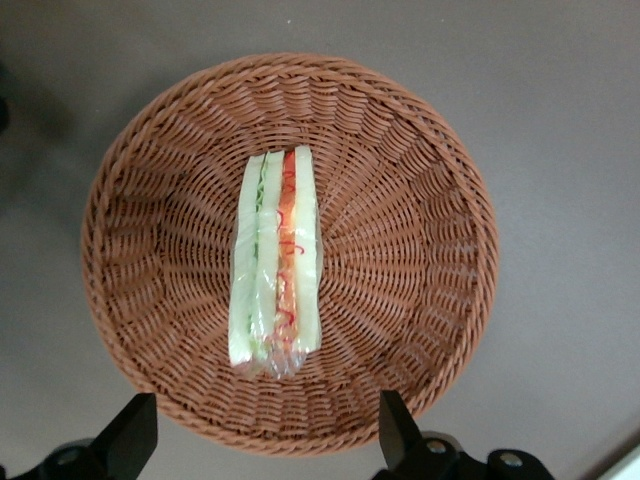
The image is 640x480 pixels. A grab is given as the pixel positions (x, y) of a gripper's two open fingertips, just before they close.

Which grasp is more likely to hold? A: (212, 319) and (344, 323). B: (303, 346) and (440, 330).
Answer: A

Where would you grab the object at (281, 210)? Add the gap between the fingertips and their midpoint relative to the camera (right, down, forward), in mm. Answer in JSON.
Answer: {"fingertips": [[202, 300], [350, 289]], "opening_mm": 86, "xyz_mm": [-27, 29, 225]}

